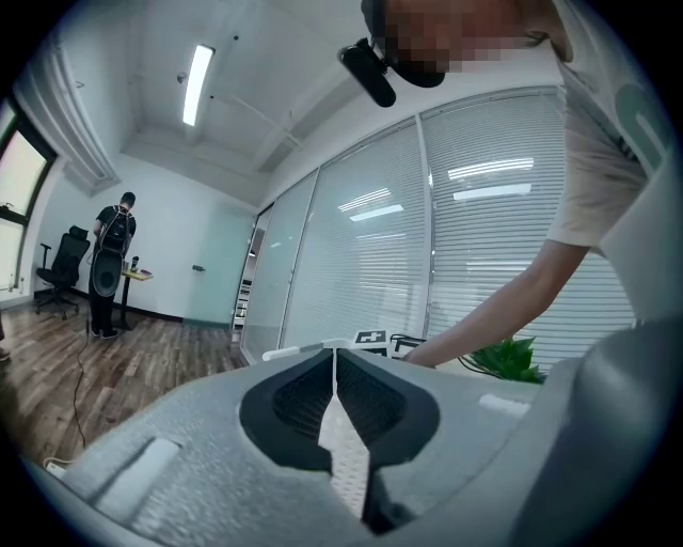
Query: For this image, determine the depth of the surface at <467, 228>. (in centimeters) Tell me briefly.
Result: Estimated at 58.7 cm.
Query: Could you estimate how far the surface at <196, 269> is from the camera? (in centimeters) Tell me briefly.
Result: I'd say 231.5 cm.
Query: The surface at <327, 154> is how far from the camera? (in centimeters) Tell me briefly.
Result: Maybe 156.4 cm.
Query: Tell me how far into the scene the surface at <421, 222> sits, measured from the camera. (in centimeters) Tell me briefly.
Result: The depth is 74.0 cm.
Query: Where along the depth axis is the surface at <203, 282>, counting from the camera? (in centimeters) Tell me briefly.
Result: Roughly 242.6 cm.
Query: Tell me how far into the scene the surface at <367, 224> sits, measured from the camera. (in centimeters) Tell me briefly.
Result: Somewhere near 98.4 cm.
